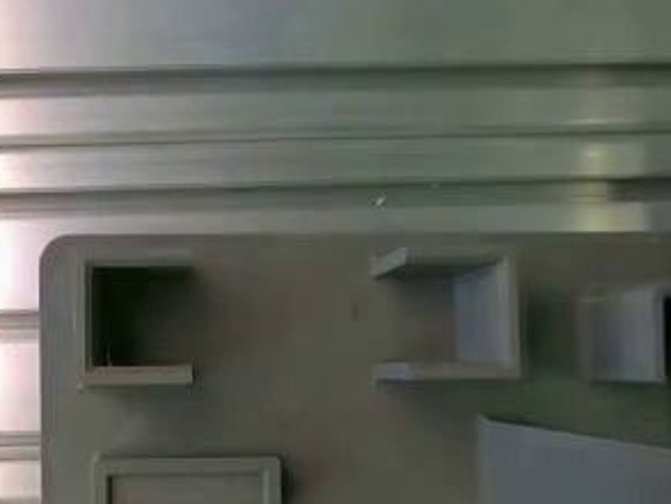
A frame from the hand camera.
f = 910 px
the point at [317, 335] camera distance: 11.6 inches
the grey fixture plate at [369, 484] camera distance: 11.5 inches
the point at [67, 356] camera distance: 11.0 inches
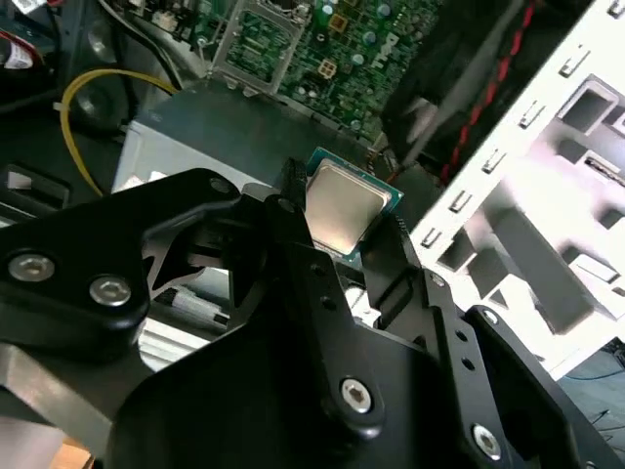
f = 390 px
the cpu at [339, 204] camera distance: 5.9 inches
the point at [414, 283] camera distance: 4.7 inches
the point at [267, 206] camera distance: 4.3 inches
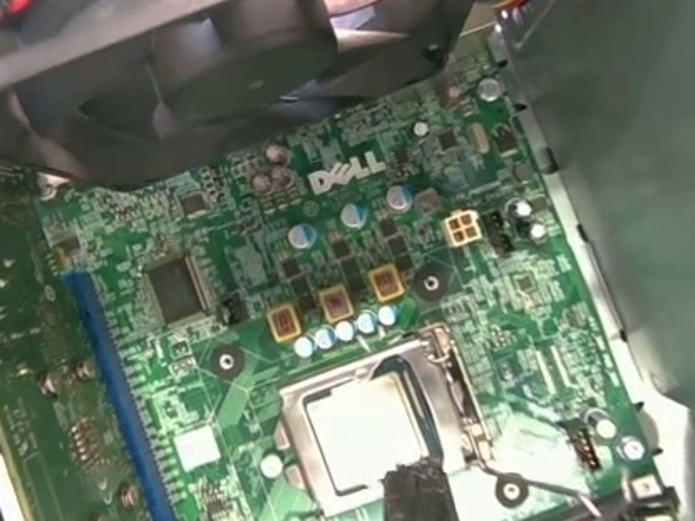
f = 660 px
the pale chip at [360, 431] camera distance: 8.8 inches
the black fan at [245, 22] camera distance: 4.5 inches
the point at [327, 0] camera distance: 5.4 inches
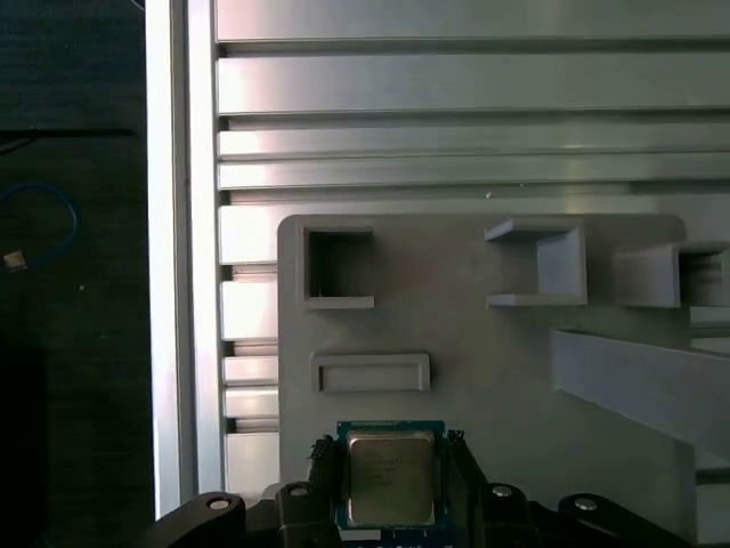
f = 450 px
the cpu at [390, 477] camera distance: 5.7 inches
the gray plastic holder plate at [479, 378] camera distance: 9.2 inches
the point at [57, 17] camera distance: 43.2 inches
